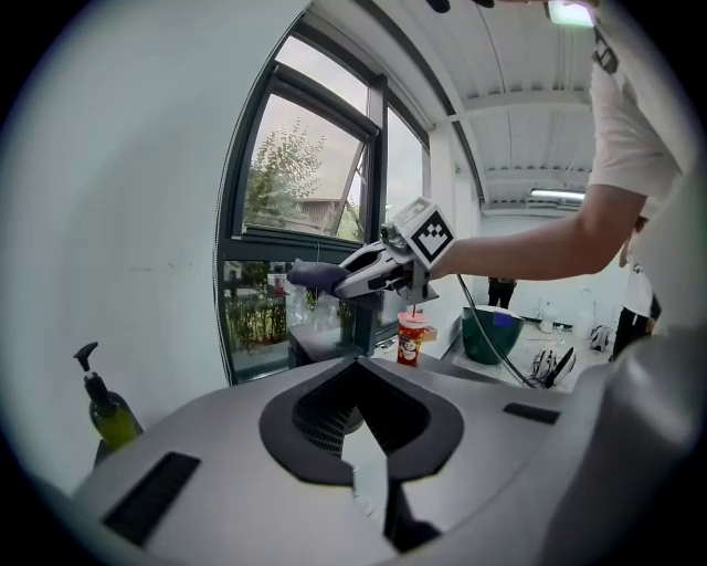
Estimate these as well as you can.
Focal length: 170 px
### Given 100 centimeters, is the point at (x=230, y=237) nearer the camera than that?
Yes.

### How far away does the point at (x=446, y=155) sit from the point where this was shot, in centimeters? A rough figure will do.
128 centimeters.

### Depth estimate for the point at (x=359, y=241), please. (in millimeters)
951 millimeters.

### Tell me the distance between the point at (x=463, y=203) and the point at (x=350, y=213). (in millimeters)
2062 millimeters.

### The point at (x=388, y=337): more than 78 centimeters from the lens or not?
Yes.

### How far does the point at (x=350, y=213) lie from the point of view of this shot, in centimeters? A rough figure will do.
92 centimeters.

